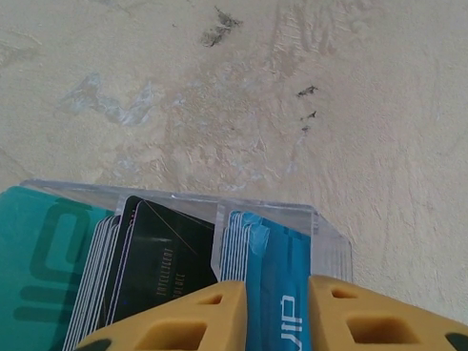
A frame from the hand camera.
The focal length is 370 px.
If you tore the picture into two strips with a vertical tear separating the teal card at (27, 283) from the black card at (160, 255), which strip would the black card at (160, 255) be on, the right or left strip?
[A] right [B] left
[A] right

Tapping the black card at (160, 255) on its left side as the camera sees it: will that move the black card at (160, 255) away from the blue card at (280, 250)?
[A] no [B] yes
[A] no

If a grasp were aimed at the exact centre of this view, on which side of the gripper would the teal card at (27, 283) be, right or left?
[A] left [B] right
[A] left

